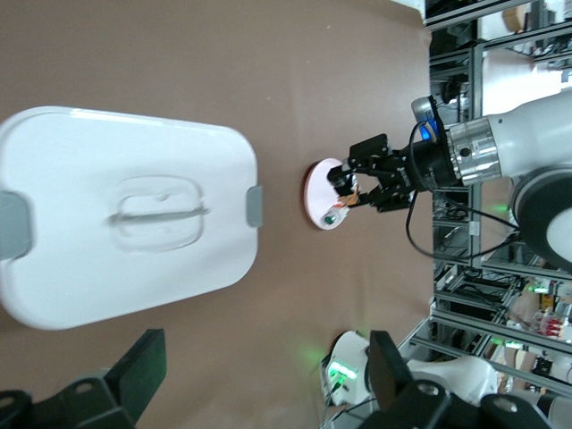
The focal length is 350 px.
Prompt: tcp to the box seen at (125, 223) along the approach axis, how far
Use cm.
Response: 24.8 cm

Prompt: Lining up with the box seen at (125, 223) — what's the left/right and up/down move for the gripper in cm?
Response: left: 18.4 cm / up: 3.4 cm

